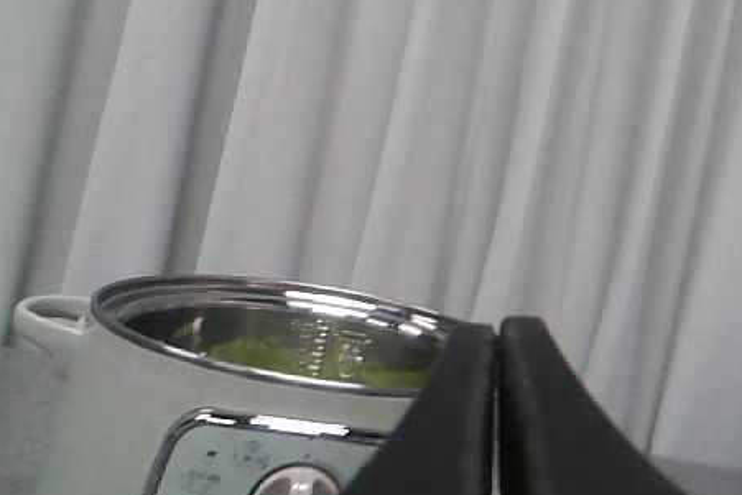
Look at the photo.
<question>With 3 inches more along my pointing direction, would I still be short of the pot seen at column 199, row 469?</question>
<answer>yes</answer>
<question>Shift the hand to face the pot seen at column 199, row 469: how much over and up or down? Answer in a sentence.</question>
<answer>4.6 inches left and 6.5 inches down should do it.</answer>
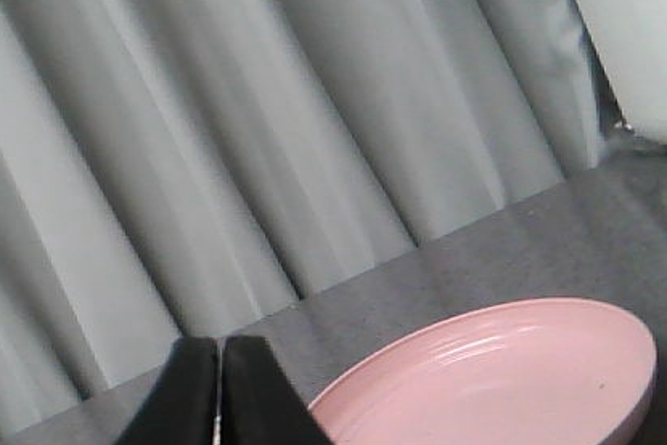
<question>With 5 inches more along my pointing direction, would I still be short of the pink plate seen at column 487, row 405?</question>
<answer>yes</answer>
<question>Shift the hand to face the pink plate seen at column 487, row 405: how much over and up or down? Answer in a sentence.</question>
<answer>5.8 inches right and 7.4 inches down should do it.</answer>
